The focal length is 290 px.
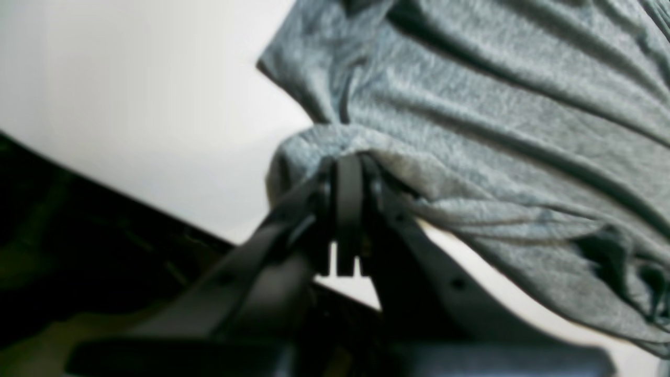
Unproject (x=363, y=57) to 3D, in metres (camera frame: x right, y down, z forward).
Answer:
(0.014, -0.086, 0.182)

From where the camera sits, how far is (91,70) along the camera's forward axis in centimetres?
16.3

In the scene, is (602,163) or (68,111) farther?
(602,163)

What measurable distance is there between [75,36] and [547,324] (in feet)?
1.167

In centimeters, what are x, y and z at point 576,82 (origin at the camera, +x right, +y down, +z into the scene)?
(18.2, -8.4, 21.6)

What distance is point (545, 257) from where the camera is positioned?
0.651ft

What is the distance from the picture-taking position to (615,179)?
0.220 metres

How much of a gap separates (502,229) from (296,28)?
0.188m

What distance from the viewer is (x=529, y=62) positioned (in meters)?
0.208

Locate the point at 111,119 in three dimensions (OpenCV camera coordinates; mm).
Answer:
(-133, -42, 164)

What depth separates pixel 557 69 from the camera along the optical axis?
215 mm

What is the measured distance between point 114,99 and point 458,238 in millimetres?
229

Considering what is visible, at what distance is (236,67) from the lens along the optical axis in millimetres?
178

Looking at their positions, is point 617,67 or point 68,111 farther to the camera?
point 617,67

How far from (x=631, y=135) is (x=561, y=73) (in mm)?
85

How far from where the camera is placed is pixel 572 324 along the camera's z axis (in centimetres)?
20.3

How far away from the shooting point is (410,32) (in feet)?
0.638

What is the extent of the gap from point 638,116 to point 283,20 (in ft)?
0.963

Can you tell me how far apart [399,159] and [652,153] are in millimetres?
239

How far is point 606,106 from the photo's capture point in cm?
22.1
